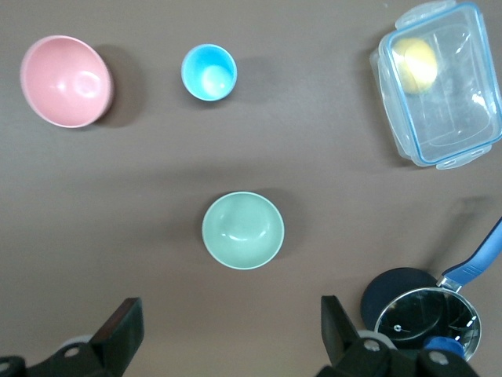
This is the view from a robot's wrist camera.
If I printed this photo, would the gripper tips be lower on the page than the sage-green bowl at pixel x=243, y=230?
yes
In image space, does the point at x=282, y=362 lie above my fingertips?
no
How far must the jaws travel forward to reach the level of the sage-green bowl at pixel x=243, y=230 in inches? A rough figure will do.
around 15 inches
